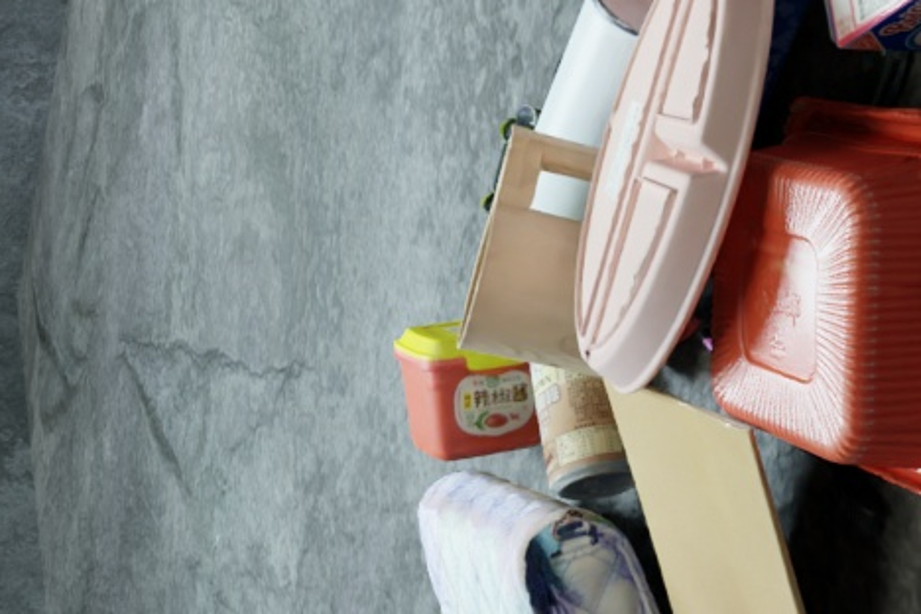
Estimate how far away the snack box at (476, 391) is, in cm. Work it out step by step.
Edges: (451, 321), (475, 457)
True span across the view ≈ 8.9 cm
Apparent span = √((475 - 451)² + (457 - 321)²) = 138 px
Focal length ≈ 1810 px
Distance from the camera = focal length · true span / apparent span = 1810 · 8.9 / 138 = 116.7 cm
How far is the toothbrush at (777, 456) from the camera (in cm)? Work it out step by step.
Edges: (707, 325), (801, 525)
True span across the view ≈ 10.9 cm
Apparent span = √((801 - 707)² + (525 - 325)²) = 221 px
Distance from the camera = focal length · true span / apparent span = 1810 · 10.9 / 221 = 89.3 cm
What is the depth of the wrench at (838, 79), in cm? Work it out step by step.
Edges: (912, 56), (693, 336)
True span across the view ≈ 17.7 cm
Apparent span = √((912 - 693)² + (336 - 56)²) = 355 px
Distance from the camera = focal length · true span / apparent span = 1810 · 17.7 / 355 = 90.2 cm
